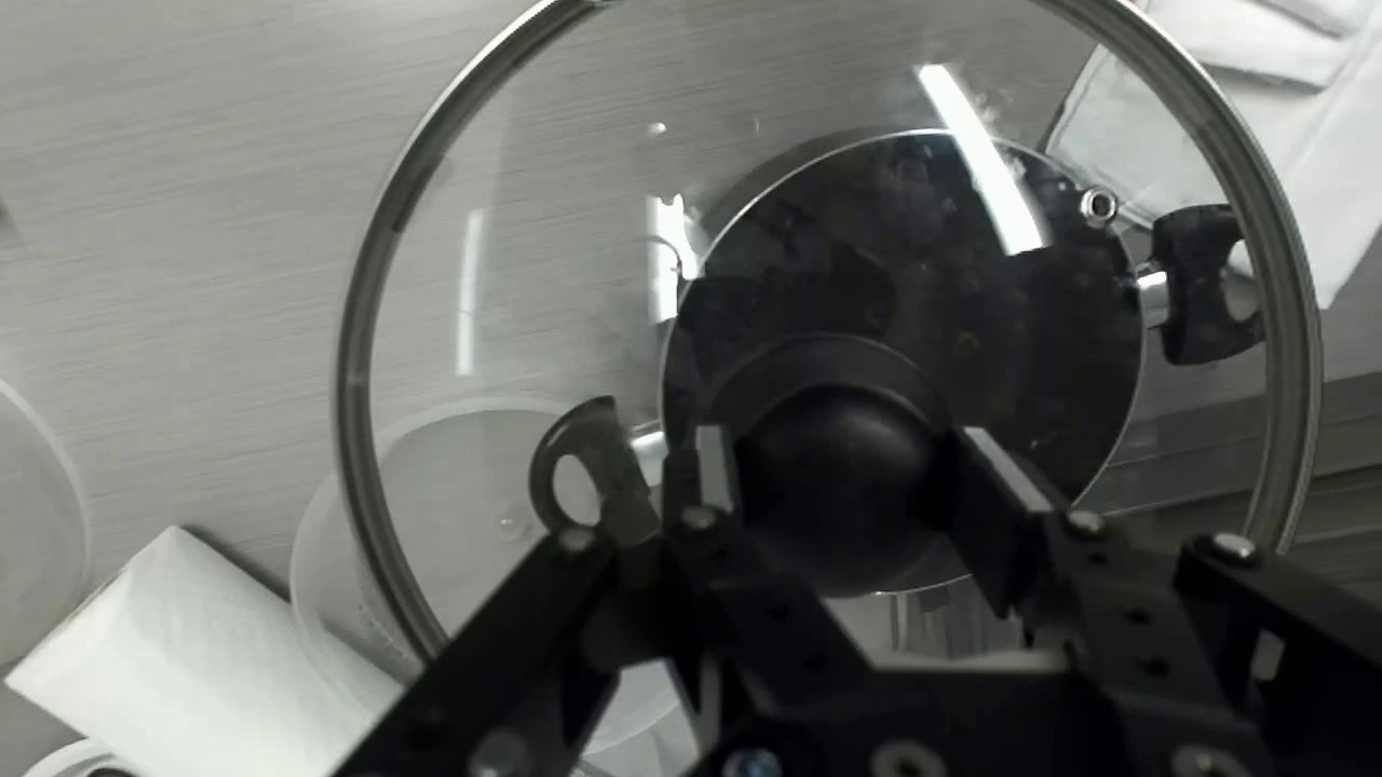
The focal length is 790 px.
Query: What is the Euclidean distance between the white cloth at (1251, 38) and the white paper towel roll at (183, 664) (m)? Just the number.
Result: 0.676
